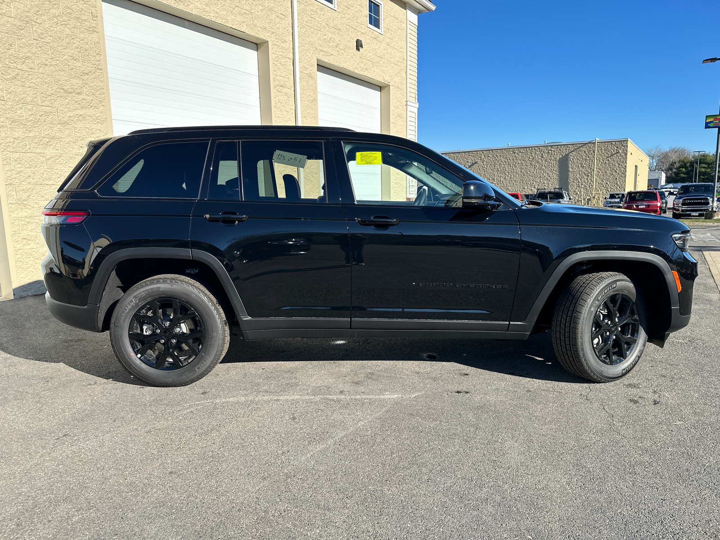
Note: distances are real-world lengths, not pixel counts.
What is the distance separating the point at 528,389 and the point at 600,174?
45173 mm

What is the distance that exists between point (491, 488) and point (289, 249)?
2.01 meters

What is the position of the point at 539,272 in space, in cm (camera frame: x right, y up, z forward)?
(130, -2, 347)

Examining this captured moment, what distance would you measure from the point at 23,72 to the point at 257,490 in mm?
6977

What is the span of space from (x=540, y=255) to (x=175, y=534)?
280 cm

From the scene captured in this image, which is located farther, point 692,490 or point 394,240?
point 394,240

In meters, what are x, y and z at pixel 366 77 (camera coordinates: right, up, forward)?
(0.16, 5.12, 12.75)

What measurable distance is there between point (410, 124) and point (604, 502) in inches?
534

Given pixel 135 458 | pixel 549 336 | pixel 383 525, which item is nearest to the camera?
pixel 383 525

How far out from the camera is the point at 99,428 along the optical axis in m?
3.01

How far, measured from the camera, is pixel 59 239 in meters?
3.51

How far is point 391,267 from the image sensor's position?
3484 millimetres

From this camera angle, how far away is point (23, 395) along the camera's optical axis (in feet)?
11.6

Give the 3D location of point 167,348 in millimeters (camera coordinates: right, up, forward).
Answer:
(-1434, -589, 3578)

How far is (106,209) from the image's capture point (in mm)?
3504

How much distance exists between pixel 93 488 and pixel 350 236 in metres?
2.12

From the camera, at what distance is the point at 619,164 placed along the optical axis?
41.9 m

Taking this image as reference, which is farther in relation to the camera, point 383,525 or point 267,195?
point 267,195

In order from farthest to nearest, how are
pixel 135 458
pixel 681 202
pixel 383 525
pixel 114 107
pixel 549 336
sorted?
pixel 681 202
pixel 114 107
pixel 549 336
pixel 135 458
pixel 383 525

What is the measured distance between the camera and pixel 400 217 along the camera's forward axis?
11.4 ft

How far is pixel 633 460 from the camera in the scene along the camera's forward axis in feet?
8.57

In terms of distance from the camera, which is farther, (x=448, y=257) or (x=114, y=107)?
(x=114, y=107)

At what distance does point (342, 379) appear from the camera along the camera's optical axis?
3779mm
